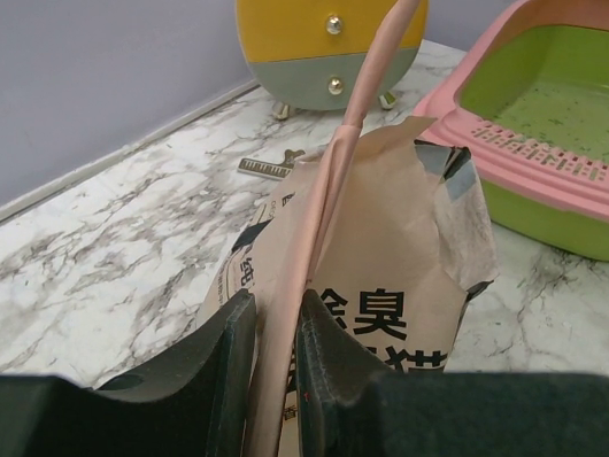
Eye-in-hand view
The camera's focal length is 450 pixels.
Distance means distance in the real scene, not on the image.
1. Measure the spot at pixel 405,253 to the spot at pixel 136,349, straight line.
approx. 30.7 cm
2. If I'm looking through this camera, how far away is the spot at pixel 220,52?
approx. 69.3 cm
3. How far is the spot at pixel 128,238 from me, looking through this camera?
approx. 50.4 cm
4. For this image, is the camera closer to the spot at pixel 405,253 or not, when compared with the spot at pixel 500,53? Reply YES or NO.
YES
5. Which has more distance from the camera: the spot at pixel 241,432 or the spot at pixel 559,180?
the spot at pixel 559,180
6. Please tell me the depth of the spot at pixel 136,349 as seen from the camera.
approx. 40.1 cm
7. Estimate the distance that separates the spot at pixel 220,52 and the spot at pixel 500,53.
approx. 39.7 cm
